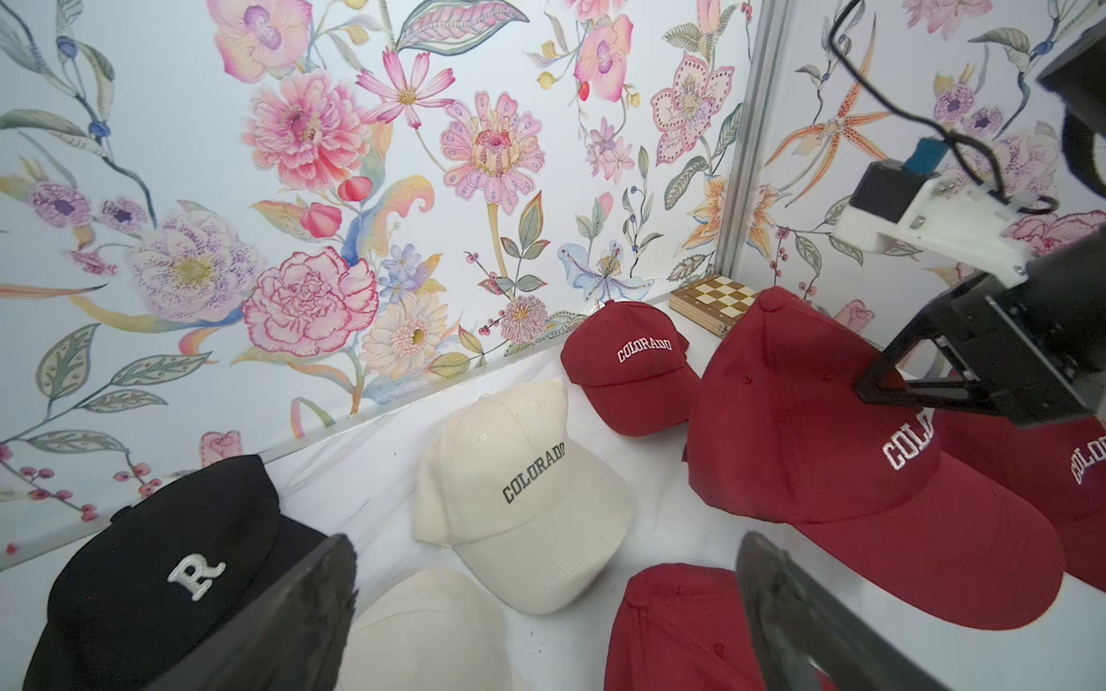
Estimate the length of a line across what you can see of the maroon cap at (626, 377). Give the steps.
True size ≈ 16.1 cm
Edges: (592, 405), (680, 334)
Apparent size = sqrt((680 - 592)^2 + (405 - 334)^2) = 113 px
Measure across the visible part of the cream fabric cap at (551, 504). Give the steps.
True size ≈ 20.3 cm
Edges: (443, 426), (614, 550)
Apparent size = sqrt((614 - 443)^2 + (550 - 426)^2) = 211 px
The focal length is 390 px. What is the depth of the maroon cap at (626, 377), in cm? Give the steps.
Depth = focal length * true size / apparent size = 390 * 16.1 / 113 = 55.6 cm
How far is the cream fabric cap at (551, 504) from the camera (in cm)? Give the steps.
Depth = focal length * true size / apparent size = 390 * 20.3 / 211 = 37.5 cm
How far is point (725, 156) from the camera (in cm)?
73.2
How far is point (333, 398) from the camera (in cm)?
55.6
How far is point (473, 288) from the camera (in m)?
0.601
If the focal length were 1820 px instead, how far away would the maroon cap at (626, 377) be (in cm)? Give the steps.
Depth = focal length * true size / apparent size = 1820 * 16.1 / 113 = 259.3 cm
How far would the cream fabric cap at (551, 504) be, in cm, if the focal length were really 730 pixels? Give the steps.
Depth = focal length * true size / apparent size = 730 * 20.3 / 211 = 70.2 cm
